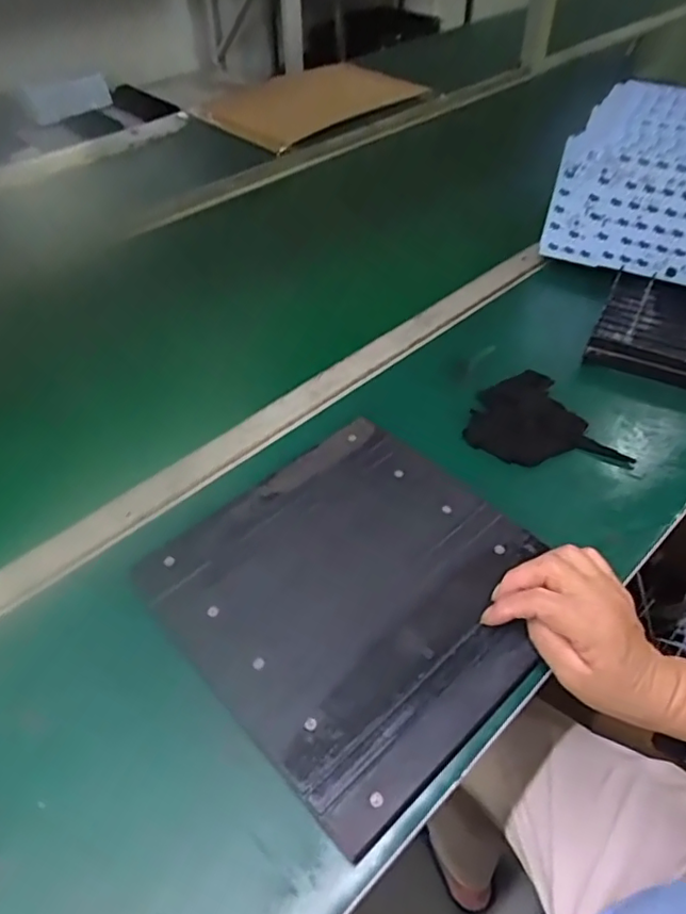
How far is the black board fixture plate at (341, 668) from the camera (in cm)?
45.3
